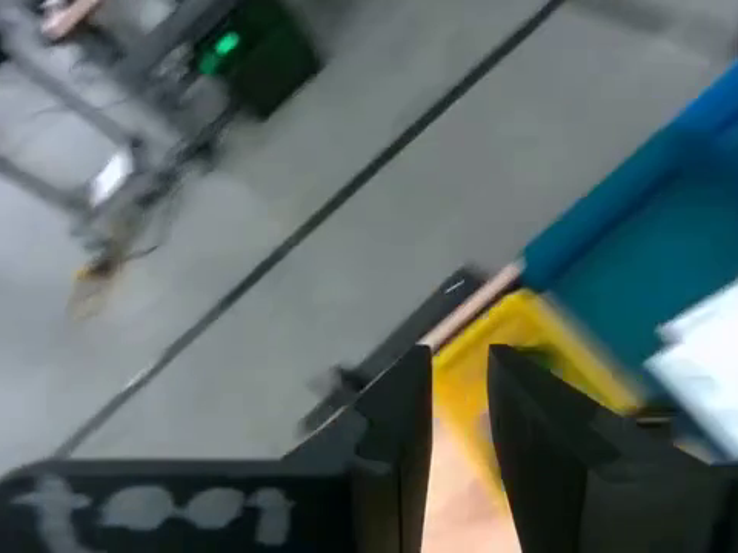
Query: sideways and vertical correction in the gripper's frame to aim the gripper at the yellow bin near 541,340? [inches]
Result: Right 3.7 inches; down 5.3 inches
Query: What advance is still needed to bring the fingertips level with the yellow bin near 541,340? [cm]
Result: Around 28.4 centimeters
